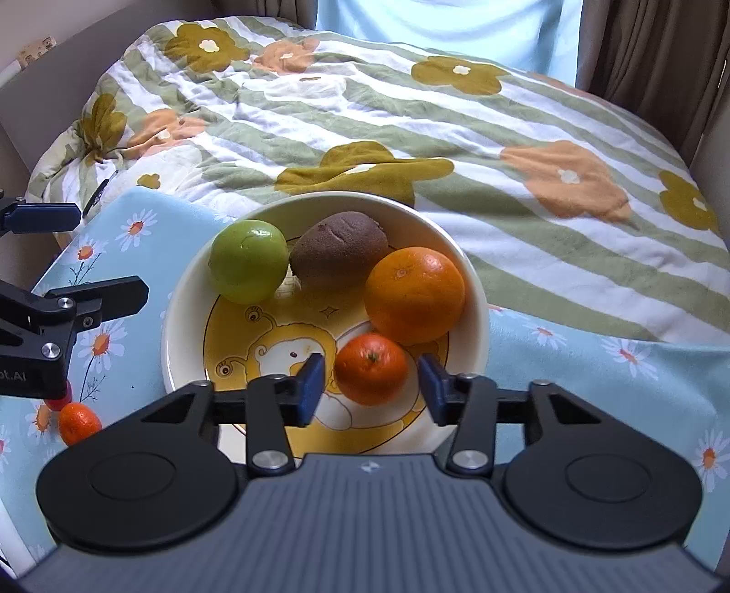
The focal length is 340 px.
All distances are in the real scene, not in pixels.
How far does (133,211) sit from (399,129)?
53.7cm

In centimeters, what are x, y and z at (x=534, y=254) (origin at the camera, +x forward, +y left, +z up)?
(46.5, -24.8, 4.1)

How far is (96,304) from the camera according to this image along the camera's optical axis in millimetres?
101

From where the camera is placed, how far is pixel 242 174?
1.937ft

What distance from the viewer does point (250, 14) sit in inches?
42.48

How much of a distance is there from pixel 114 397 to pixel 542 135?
83.8cm

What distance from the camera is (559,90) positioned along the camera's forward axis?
29.33 inches

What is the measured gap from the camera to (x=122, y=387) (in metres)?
0.20

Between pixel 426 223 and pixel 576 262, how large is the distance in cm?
36.6

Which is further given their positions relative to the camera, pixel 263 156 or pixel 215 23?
pixel 215 23

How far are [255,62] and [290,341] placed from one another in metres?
1.11

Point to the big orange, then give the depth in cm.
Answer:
(413, 301), 17.6 cm

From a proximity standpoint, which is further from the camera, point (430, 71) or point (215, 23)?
point (215, 23)

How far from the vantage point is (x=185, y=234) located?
275 millimetres

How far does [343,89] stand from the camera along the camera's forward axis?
0.76 m

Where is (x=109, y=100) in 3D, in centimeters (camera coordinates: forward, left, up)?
(69.7, 79.6, 55.6)

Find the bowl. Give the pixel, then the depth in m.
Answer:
(475, 291), 0.189 m

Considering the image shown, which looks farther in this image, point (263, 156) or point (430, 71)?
point (430, 71)

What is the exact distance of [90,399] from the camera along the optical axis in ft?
0.62
